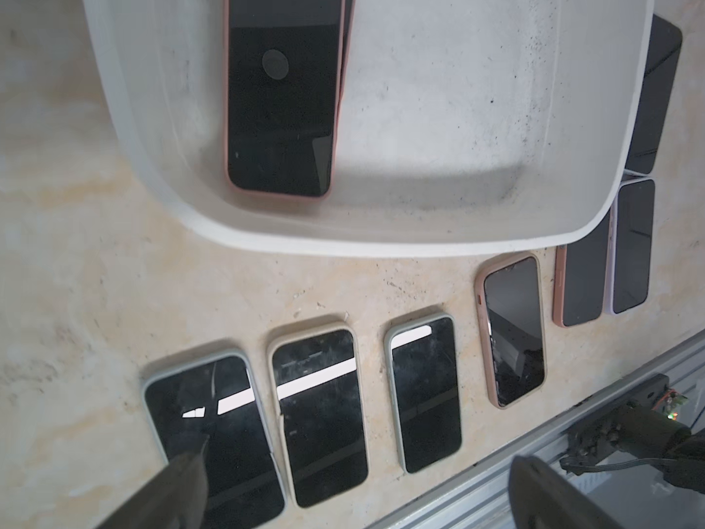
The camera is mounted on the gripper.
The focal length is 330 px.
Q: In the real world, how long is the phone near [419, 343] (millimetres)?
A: 145
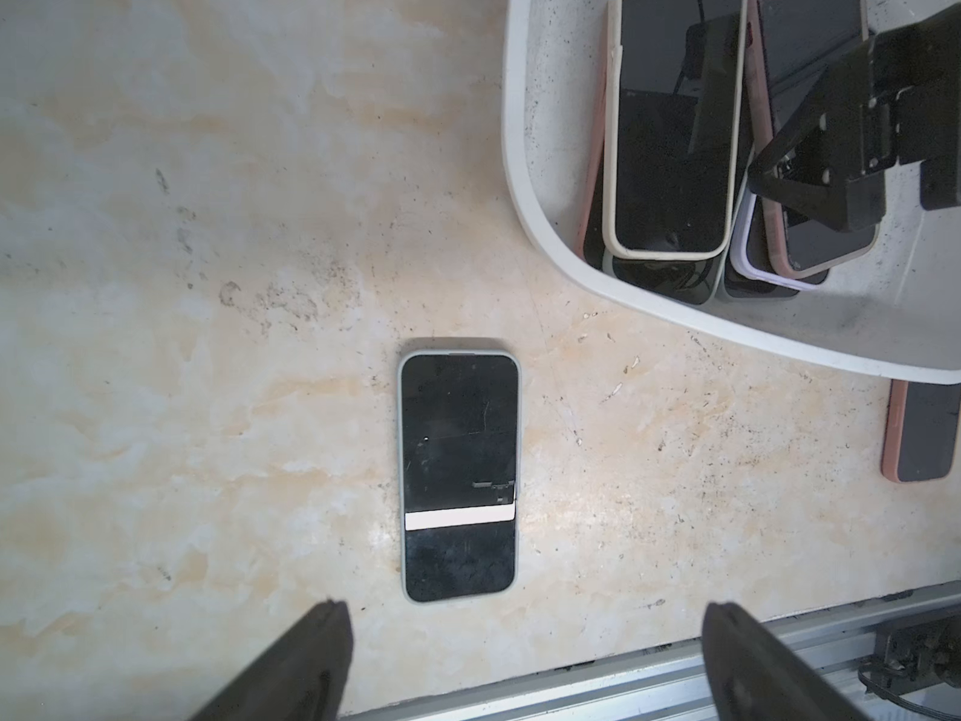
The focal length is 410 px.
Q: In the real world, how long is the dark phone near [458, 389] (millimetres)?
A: 143
